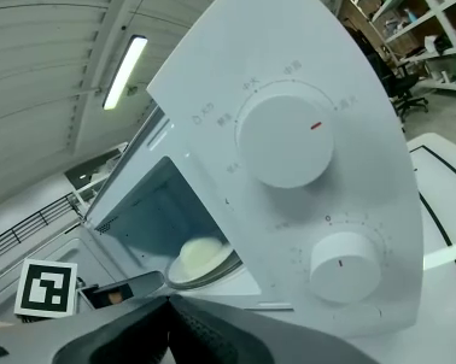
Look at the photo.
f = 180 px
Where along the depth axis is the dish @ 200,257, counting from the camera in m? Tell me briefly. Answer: The dish @ 200,257 sits 0.288 m from the camera.
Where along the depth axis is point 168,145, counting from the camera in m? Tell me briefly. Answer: Point 168,145 sits 0.152 m from the camera.
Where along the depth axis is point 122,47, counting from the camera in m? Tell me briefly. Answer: Point 122,47 sits 1.871 m from the camera.
